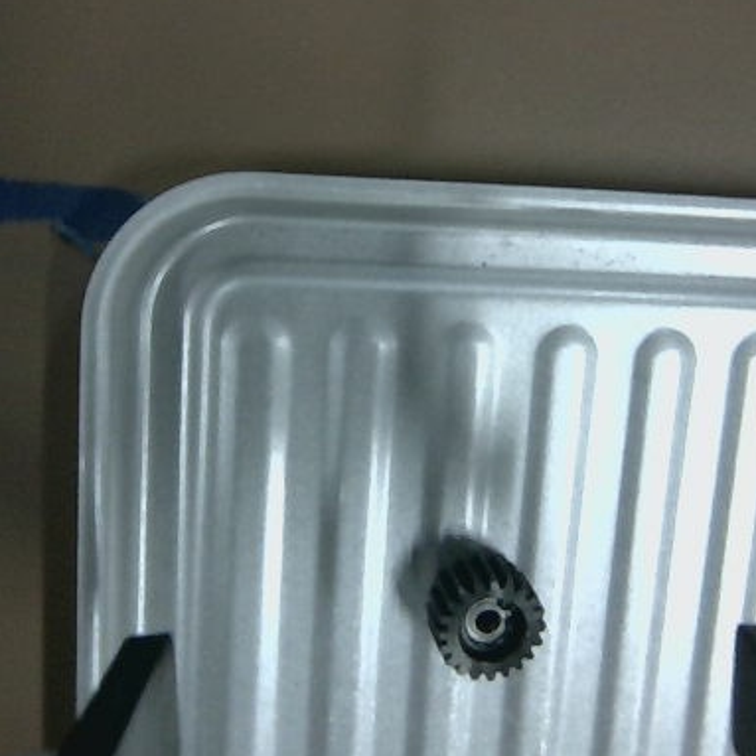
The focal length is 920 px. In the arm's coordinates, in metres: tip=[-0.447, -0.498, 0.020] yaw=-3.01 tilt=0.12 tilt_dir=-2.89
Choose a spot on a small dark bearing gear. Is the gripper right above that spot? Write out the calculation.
Small dark bearing gear: at (484, 610)
Going straight down, the gripper lands at: (431, 609)
Gap right in the picture ~ 0.010 m
Gap up in the picture ~ 0.000 m
Picture right, in the arm's axes = (cos(yaw), sin(yaw)) = (cos(-3.01), sin(-3.01)) = (-0.991, -0.131)
Picture up, in the arm's axes = (-sin(yaw), cos(yaw)) = (0.131, -0.991)
Move = gap right * picture right + gap up * picture up = 0.010 * (-0.991, -0.131) + 0.000 * (0.131, -0.991) = (-0.010, -0.001) m
Goal = tip + move = (-0.447, -0.498) + (-0.010, -0.001) = (-0.457, -0.499) m
Length of the move = sqrt((-0.010)**2 + (-0.001)**2) = 0.010 m
Lined up (within 0.02 m)? 0.010 < 0.02, so yes
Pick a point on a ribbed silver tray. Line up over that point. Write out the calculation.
Ribbed silver tray: at (713, 413)
Going straight down, the gripper lands at: (431, 609)
Gap right in the picture ~ 0.059 m
Gap up in the picture ~ 0.036 m
Picture right, in the arm's axes = (cos(yaw), sin(yaw)) = (cos(-3.01), sin(-3.01)) = (-0.991, -0.131)
Picture up, in the arm's axes = (-sin(yaw), cos(yaw)) = (0.131, -0.991)
Move = gap right * picture right + gap up * picture up = 0.059 * (-0.991, -0.131) + 0.036 * (0.131, -0.991) = (-0.054, -0.043) m
Goal = tip + move = (-0.447, -0.498) + (-0.054, -0.043) = (-0.501, -0.541) m
Length of the move = sqrt((-0.054)**2 + (-0.043)**2) = 0.069 m
Already lined up (within 0.02 m)? 0.069 >= 0.02, so no
